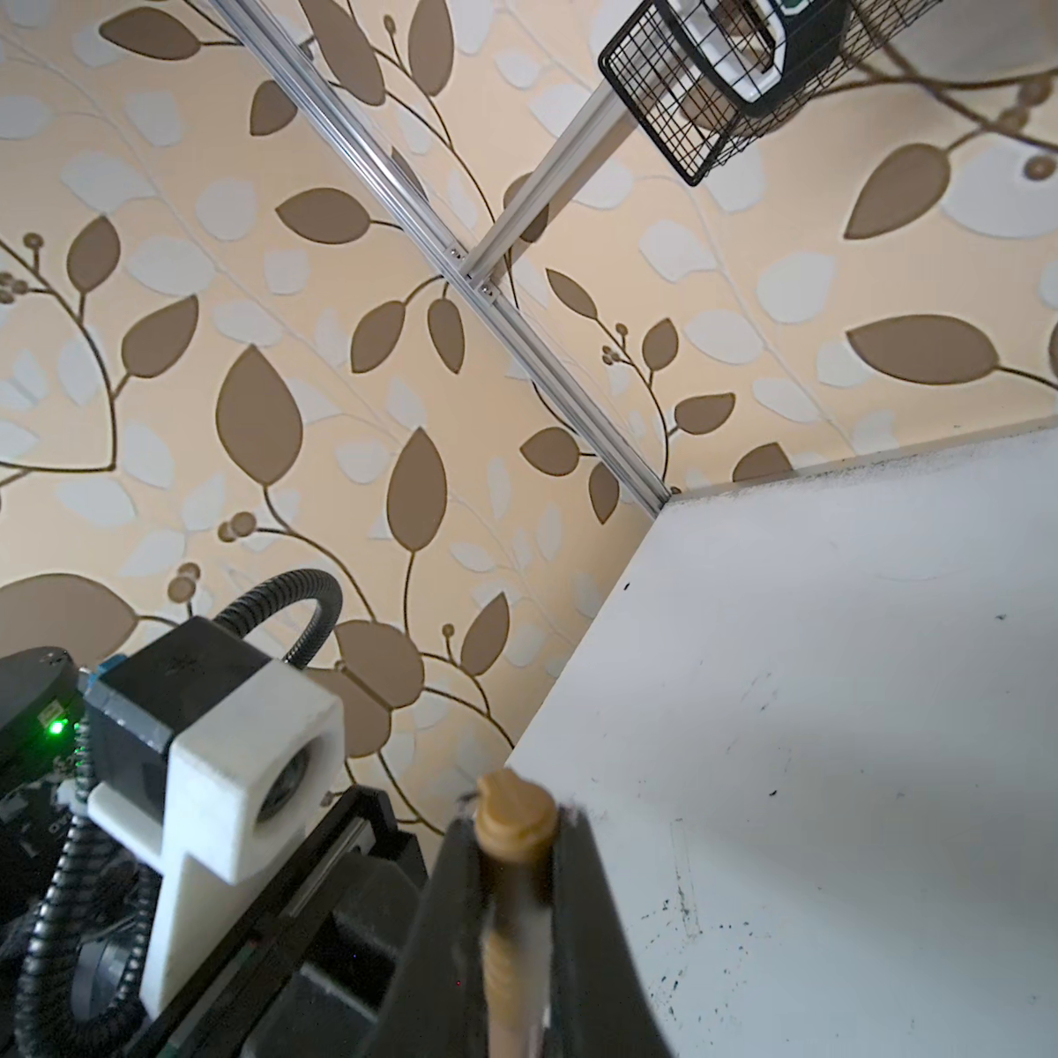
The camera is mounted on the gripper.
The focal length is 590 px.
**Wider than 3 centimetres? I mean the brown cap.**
No.

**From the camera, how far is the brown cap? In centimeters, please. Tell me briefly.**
Maybe 8.5 centimetres.

